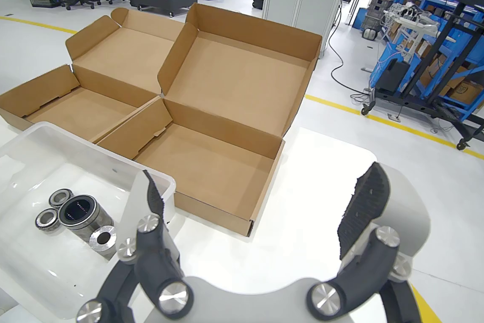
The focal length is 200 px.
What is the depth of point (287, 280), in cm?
32.3
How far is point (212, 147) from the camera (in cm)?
49.0
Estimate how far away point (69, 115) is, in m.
0.490
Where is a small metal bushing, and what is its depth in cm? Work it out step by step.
Position in the image: (82, 215)
Edges: (68, 200), (95, 230)
Size in pixels = √((95 − 68)² + (230 − 200)²) = 40 px
Actual size ≈ 6.2 cm
Distance = focal length × actual size / size in pixels = 200 × 6.2 / 40 = 31.0 cm
